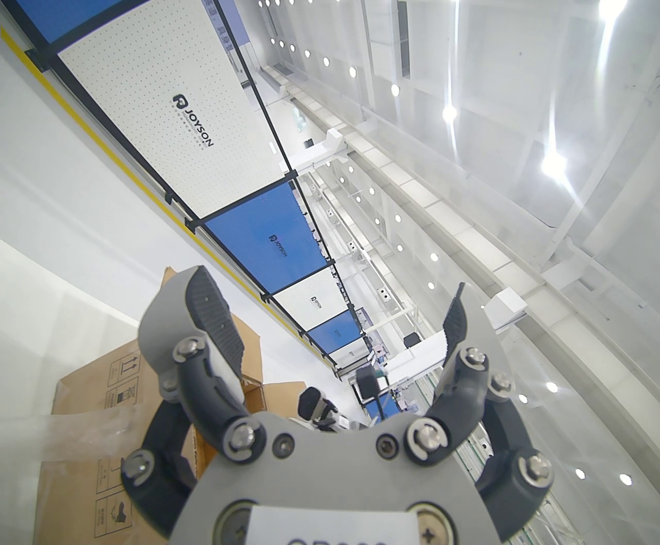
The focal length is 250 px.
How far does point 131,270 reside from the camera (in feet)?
4.591

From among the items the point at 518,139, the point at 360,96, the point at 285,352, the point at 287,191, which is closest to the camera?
the point at 287,191

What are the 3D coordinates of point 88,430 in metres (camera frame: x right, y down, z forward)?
(-0.249, 0.158, 0.226)

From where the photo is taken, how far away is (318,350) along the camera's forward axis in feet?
16.781

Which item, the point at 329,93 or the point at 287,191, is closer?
the point at 287,191

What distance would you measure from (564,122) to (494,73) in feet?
4.912

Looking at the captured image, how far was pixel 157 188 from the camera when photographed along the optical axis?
203.7 centimetres

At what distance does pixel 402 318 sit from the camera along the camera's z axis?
26.691ft

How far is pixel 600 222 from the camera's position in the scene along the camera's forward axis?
12.413 feet

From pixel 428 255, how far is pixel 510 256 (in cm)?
224.8

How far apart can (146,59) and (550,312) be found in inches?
259.07

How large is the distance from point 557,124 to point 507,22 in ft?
5.920

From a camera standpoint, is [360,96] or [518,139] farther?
[360,96]

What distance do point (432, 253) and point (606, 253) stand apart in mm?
3726

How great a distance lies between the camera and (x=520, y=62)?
3.656 m

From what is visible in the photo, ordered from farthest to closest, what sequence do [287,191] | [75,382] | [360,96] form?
1. [360,96]
2. [287,191]
3. [75,382]

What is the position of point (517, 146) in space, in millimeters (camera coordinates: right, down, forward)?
(3386, -2349, 4426)

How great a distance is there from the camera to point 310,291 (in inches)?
147.83

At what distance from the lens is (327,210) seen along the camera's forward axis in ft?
27.875

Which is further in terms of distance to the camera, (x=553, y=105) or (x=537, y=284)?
(x=537, y=284)

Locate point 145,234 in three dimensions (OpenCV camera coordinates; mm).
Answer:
(-1338, -263, 1666)

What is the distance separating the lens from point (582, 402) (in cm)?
448.1

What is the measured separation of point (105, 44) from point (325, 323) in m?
4.094
